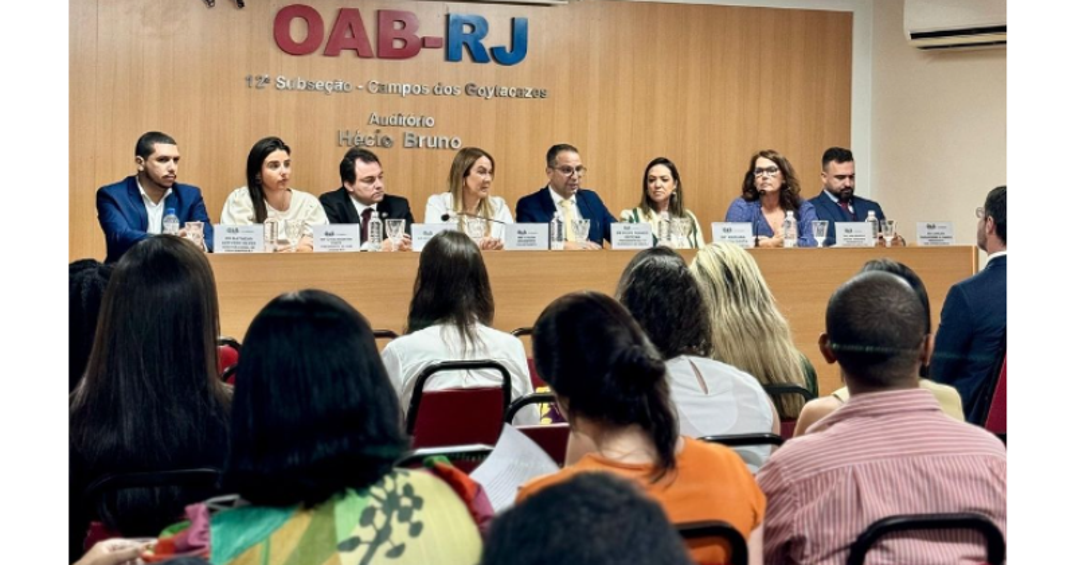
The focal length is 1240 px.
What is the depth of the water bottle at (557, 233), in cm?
575.8
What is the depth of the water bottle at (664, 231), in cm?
598.8
